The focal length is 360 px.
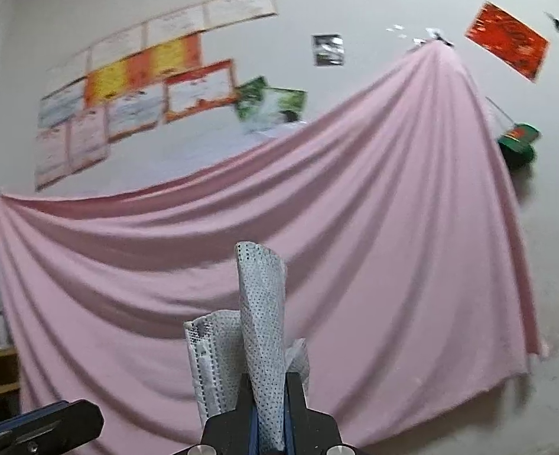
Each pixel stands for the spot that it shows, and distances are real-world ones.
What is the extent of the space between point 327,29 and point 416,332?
3.639 ft

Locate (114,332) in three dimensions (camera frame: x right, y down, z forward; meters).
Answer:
(-0.536, 0.326, 1.059)

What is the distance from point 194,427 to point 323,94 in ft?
3.74

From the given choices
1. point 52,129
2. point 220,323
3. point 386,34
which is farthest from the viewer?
point 52,129

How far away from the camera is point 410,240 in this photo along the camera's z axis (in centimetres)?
99.1

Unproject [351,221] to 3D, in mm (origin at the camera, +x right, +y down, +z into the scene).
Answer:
(209, -20, 1043)

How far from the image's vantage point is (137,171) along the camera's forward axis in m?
1.23

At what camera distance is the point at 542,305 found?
3.081 feet

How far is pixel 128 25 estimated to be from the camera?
55.12 inches

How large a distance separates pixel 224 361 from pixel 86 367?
1.13 m

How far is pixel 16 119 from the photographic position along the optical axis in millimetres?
1410

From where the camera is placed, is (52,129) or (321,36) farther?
(52,129)

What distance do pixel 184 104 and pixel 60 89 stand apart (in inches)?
27.84

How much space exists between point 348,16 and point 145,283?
1234 mm

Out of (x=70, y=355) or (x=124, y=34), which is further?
(x=124, y=34)

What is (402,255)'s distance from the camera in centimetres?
98.8

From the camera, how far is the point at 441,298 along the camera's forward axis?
93.2 cm

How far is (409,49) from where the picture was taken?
1.18m

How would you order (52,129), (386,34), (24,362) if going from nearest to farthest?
(24,362) → (386,34) → (52,129)

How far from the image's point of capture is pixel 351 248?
1025 millimetres

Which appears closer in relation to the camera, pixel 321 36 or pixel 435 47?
pixel 435 47

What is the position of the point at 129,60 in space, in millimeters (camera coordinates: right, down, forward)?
(-617, -737, 1347)

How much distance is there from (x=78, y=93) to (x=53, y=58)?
1.277 feet
